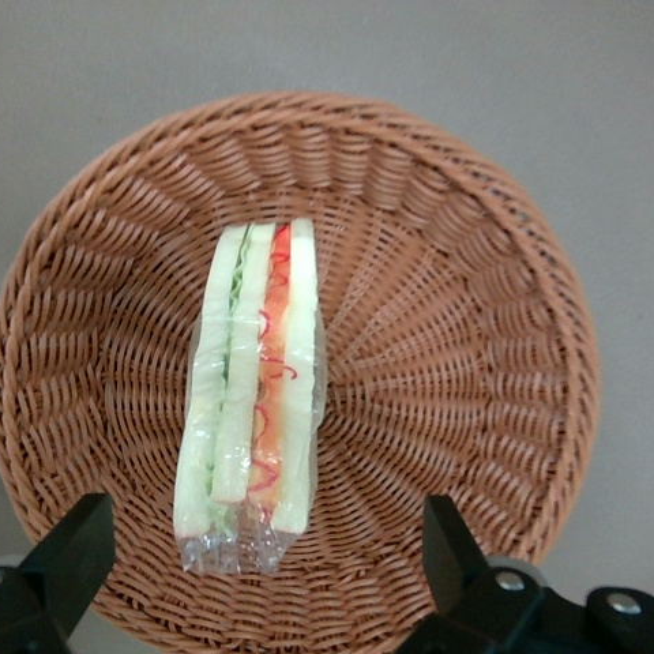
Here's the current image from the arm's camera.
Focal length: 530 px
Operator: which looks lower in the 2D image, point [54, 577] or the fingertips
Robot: point [54, 577]
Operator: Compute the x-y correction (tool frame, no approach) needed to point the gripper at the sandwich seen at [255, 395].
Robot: left by 0.9 centimetres; up by 2.2 centimetres
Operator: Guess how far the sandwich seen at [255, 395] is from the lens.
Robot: 20.4 centimetres
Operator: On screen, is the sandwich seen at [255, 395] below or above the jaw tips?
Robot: above
